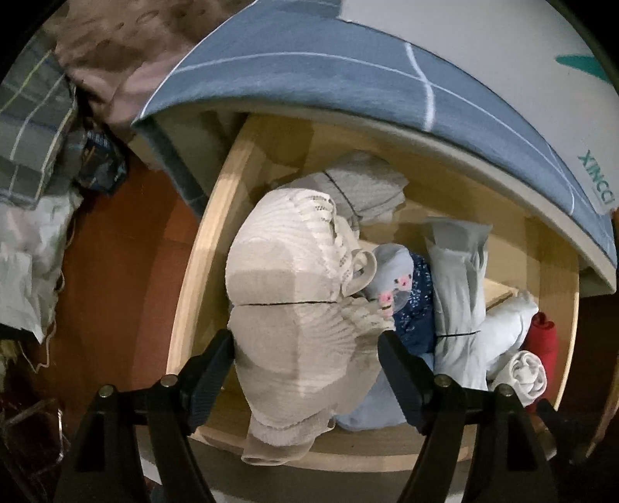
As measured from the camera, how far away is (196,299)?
124 mm

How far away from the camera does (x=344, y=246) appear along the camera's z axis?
0.129 meters

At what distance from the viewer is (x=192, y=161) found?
0.448 feet

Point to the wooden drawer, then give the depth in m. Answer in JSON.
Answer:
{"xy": [193, 271], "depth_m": 0.125}

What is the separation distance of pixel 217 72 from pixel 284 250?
91 mm

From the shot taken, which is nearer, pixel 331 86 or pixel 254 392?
pixel 331 86

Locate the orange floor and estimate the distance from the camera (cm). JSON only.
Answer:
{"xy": [115, 252], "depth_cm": 49.6}

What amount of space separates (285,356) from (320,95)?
108 mm

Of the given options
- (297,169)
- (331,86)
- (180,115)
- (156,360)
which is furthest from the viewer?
(156,360)

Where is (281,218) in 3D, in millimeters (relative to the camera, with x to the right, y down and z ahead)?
(-12, -24, 119)

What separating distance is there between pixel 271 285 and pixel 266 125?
0.119 meters

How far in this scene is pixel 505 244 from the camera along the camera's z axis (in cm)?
21.5

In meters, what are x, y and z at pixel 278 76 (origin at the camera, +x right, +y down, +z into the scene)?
(-0.011, -0.073, 0.070)

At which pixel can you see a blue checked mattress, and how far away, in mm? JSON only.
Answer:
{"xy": [309, 77], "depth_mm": 70}

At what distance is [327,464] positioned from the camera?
10.8cm

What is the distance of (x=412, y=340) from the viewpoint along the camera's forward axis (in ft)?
0.552

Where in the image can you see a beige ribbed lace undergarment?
(293, 290)

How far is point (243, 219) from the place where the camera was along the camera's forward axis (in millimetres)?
165

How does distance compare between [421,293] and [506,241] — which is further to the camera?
[506,241]

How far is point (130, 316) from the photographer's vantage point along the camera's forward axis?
47.2 cm
